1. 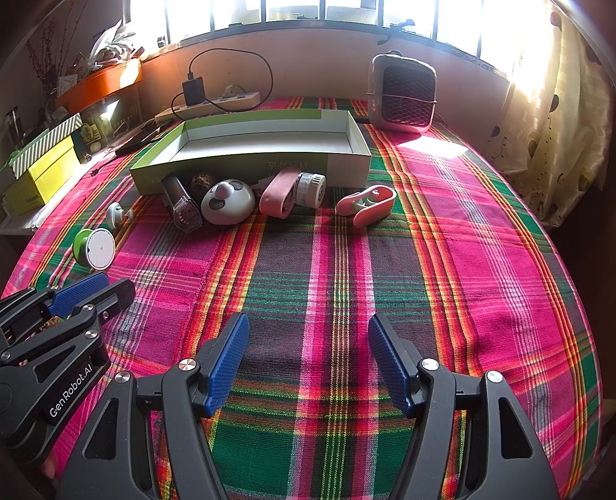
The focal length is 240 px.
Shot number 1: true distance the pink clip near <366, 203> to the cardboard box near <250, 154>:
10.3 centimeters
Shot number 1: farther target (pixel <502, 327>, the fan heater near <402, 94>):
The fan heater near <402, 94>
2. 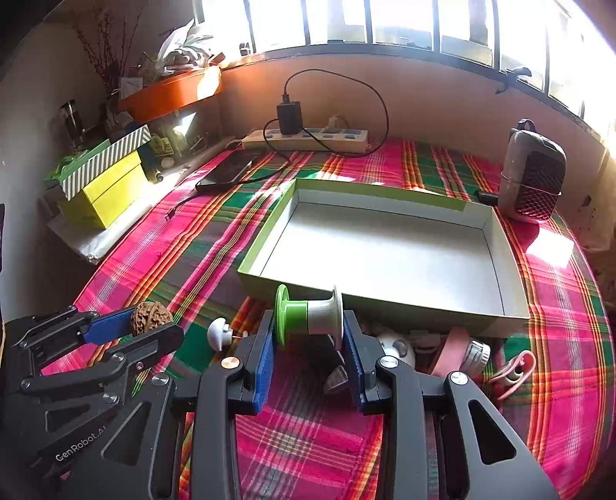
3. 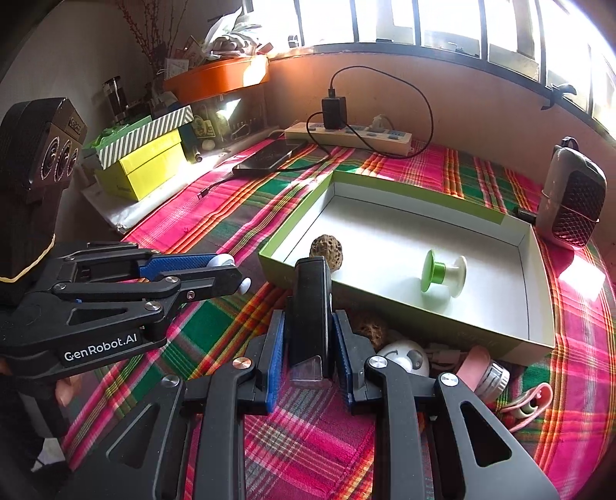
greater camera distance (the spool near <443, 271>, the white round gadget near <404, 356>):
The spool
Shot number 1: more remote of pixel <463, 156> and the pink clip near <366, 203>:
Pixel <463, 156>
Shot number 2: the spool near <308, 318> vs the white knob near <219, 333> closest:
The spool
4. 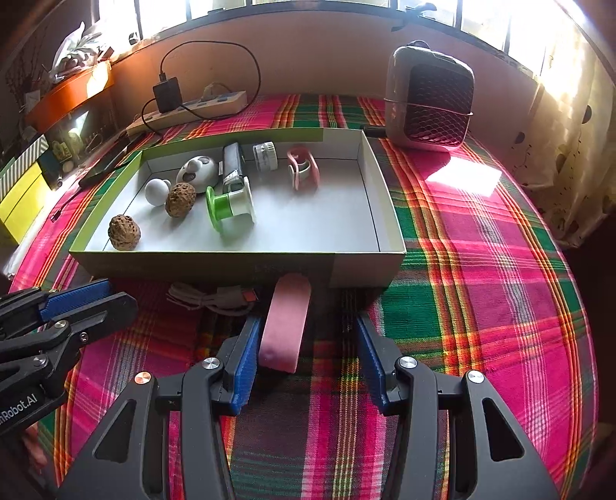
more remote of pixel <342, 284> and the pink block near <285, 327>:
Pixel <342, 284>
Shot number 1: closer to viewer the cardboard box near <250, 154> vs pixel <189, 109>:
The cardboard box near <250, 154>
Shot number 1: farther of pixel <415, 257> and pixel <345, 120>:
Pixel <345, 120>
